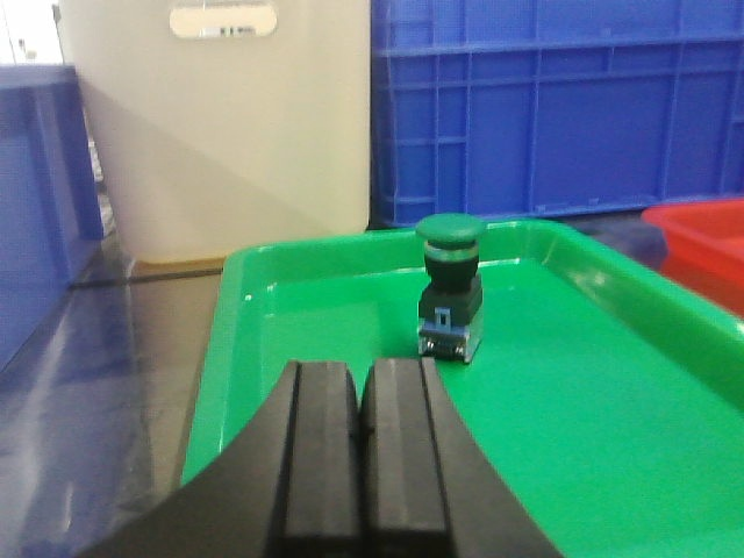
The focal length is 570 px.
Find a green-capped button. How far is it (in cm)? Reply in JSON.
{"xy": [450, 285], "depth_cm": 30.0}
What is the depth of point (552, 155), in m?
0.540
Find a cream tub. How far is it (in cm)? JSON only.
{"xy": [222, 116], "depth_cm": 44.7}
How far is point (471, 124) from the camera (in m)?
0.516
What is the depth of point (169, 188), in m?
0.459
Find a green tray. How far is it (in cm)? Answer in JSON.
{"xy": [605, 407], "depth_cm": 26.7}
